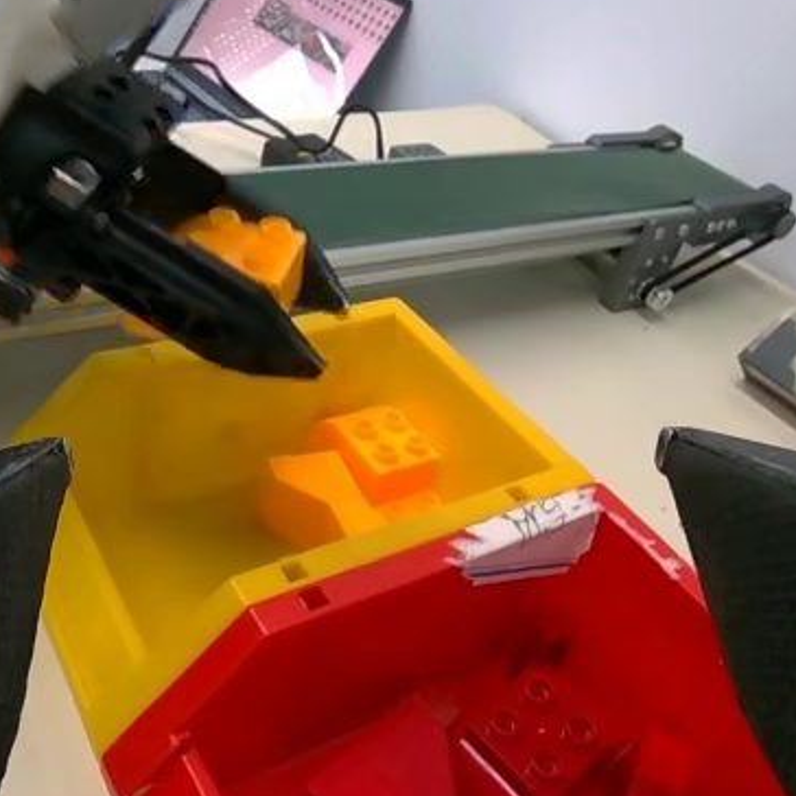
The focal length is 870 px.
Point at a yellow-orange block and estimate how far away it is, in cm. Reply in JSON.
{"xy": [313, 504], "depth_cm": 31.5}
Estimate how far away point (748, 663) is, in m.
0.083
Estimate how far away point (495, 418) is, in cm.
32.0
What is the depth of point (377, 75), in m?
0.992
